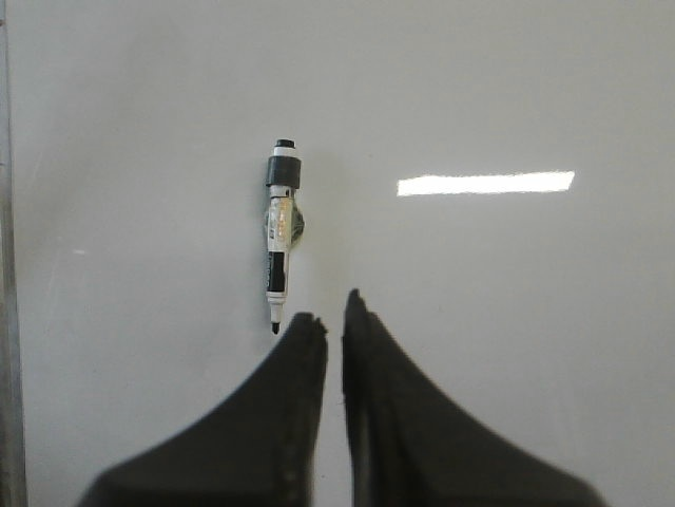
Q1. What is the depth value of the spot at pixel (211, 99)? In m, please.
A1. approx. 0.397 m

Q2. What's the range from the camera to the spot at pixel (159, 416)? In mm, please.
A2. approx. 397 mm

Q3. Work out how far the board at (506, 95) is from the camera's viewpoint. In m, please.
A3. approx. 0.387 m

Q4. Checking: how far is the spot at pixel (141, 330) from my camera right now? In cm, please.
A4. approx. 39.7 cm

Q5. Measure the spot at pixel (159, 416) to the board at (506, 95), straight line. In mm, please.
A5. approx. 356 mm

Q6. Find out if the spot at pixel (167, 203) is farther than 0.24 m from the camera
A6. yes

